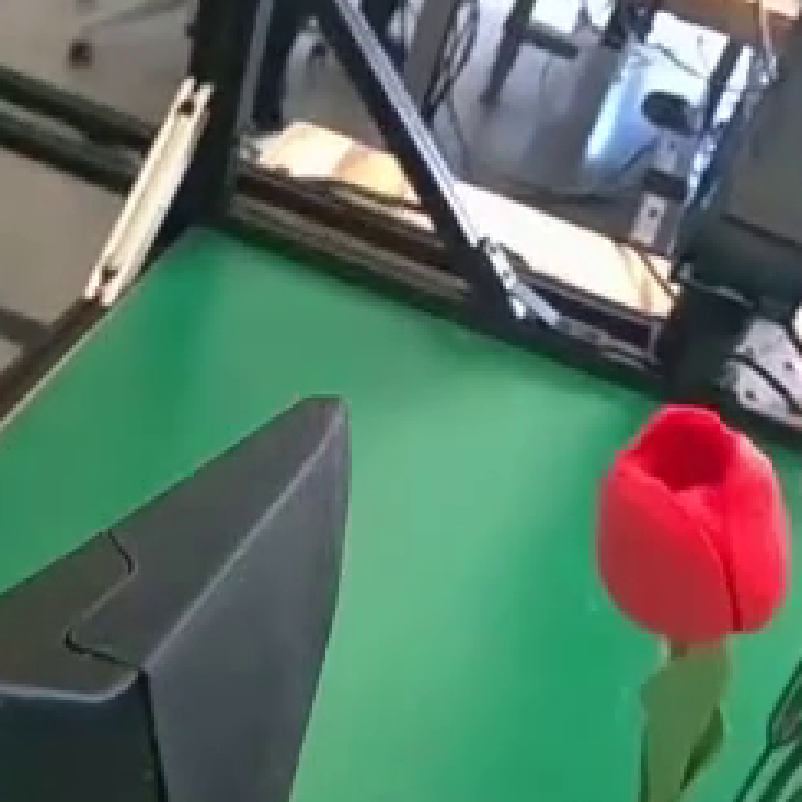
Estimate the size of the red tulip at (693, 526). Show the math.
Physical span ≈ 4.1 cm
Opposite edges: (693, 409), (693, 642)
Span in pixels = 642 − 409 = 233 px
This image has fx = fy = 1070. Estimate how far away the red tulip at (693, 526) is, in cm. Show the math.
Distance from the camera = focal length × physical span / span in pixels = 1070 × 4.1 / 233 = 18.8 cm
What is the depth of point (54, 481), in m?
0.534
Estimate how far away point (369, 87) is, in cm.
67.1
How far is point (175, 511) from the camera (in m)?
0.079
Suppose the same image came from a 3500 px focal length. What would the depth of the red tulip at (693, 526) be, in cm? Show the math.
Distance from the camera = focal length × physical span / span in pixels = 3500 × 4.1 / 233 = 61.6 cm
